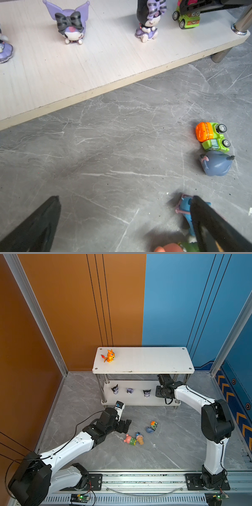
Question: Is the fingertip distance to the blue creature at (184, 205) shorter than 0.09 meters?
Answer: no

